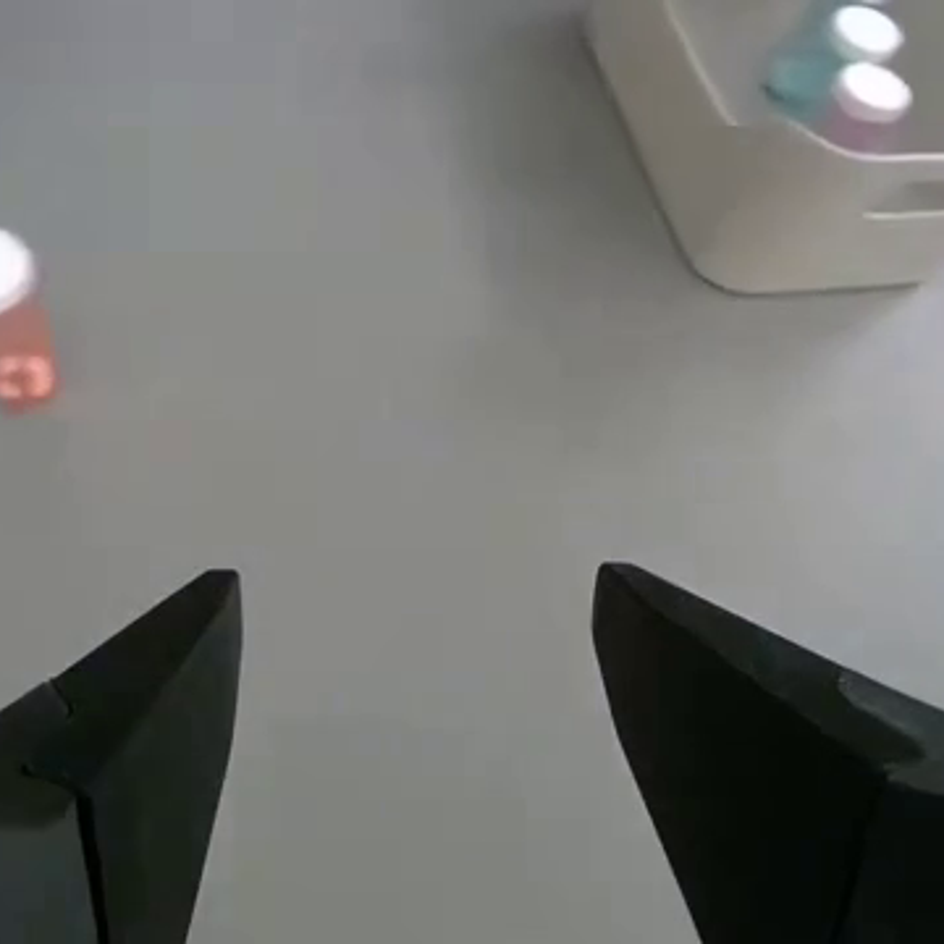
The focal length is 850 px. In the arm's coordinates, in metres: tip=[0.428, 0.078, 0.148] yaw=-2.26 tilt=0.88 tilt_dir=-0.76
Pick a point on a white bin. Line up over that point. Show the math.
White bin: at (871, 132)
Spot straight below the gripper: (342, 790)
Error right in the picture ≈ 0.193 m
Error up in the picture ≈ 0.229 m
Picture right, in the arm's axes = (cos(yaw), sin(yaw)) = (cos(-2.26), sin(-2.26)) = (-0.636, -0.772)
Picture up, in the arm's axes = (-sin(yaw), cos(yaw)) = (0.772, -0.636)
Move = error right × picture right + error up × picture up = 0.193 × (-0.636, -0.772) + 0.229 × (0.772, -0.636) = (0.054, -0.295) m
Target = tip + move = (0.428, 0.078) + (0.054, -0.295) = (0.482, -0.217) m
Length of the move = √(0.054² + (-0.295)²) = 0.300 m
Lined up before the move (within 0.02 m)? 0.300 ≥ 0.02, so no
